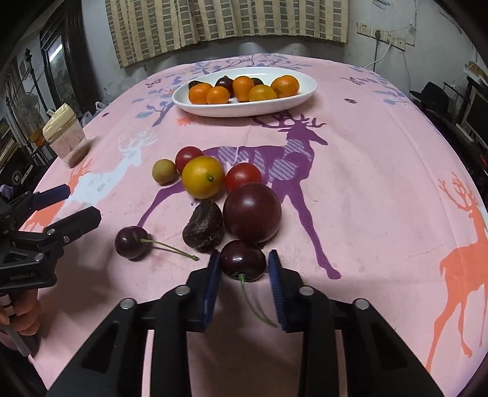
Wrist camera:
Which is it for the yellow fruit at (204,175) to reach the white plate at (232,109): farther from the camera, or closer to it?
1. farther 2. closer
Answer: 1
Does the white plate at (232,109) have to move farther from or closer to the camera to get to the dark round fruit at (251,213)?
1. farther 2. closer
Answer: 2
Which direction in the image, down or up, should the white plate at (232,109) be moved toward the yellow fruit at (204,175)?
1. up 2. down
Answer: 2
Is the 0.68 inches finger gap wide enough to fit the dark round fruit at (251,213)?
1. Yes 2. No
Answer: 2
